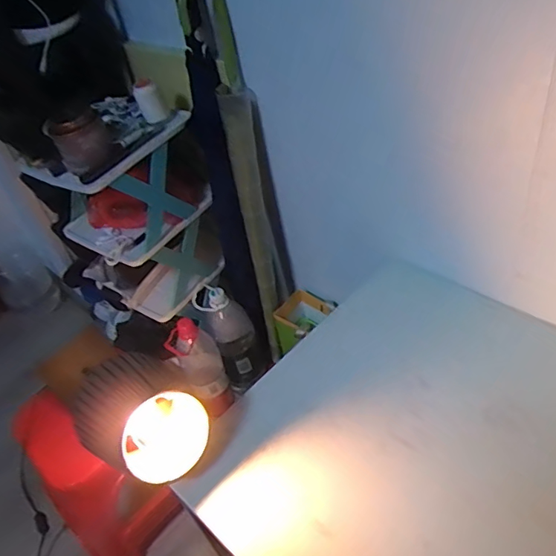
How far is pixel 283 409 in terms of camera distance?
0.665m

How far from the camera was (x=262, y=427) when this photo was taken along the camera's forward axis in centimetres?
64.8

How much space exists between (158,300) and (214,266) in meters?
0.133

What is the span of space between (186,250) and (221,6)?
42.4 cm

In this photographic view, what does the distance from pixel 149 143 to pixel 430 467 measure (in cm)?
63.2

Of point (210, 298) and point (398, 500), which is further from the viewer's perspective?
point (210, 298)

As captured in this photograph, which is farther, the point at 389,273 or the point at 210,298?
the point at 210,298

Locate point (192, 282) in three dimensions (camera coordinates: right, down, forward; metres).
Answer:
(-0.171, 0.010, 1.007)

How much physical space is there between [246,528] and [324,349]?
259 mm

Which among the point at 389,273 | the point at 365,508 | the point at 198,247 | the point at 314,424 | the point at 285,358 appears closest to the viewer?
the point at 365,508

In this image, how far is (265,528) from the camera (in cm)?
55.3

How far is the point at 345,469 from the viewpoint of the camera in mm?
581

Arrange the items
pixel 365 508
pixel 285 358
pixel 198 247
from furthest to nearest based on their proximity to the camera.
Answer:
pixel 198 247
pixel 285 358
pixel 365 508

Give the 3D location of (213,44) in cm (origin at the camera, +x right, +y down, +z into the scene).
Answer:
(-10.3, -37.5, 80.9)

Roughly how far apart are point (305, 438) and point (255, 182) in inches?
19.08

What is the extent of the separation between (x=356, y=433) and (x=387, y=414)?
53mm

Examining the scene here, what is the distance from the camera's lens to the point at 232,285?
1.029 m

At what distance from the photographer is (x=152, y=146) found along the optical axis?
830mm

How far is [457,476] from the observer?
22.68 inches

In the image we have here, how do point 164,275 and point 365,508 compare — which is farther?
point 164,275

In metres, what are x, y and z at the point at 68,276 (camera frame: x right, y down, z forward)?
(-0.496, -0.003, 1.191)

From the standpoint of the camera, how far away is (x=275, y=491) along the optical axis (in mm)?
578

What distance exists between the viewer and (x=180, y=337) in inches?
37.23
